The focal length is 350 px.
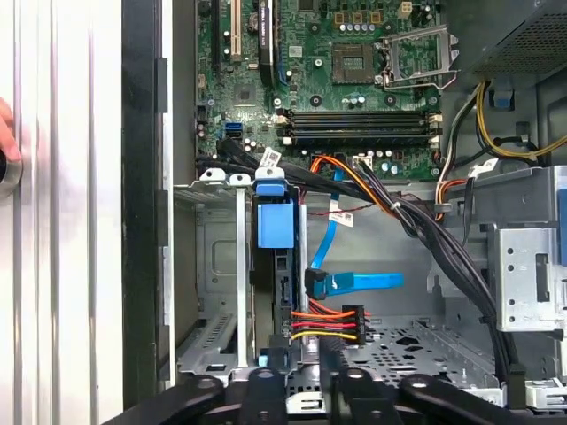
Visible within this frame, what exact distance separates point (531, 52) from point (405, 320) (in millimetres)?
267

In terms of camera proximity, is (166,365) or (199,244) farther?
(199,244)

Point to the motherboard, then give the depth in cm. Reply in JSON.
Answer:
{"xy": [355, 53], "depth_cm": 35.5}

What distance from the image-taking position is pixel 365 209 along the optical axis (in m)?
0.37

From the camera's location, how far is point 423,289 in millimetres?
367

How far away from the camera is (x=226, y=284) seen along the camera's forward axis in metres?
0.36

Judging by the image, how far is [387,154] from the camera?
342mm

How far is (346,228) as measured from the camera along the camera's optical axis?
0.37m

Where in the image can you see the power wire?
(330, 322)

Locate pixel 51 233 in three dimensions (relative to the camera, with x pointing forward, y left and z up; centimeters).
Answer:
(37.0, 24.4, -1.8)

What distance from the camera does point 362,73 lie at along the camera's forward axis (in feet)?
1.16

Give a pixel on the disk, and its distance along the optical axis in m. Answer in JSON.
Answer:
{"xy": [273, 225], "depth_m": 0.210}

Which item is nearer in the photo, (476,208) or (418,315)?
(476,208)

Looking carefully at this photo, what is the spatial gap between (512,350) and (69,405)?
0.41 m

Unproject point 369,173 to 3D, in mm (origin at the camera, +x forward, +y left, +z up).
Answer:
(309, -78, 37)

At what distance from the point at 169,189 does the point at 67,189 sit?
23.7 cm

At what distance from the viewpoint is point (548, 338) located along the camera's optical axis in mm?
215

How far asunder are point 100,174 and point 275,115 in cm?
19.6

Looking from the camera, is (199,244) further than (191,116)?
Yes

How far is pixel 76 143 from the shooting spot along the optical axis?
14.68 inches

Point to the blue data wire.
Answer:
[359, 283]
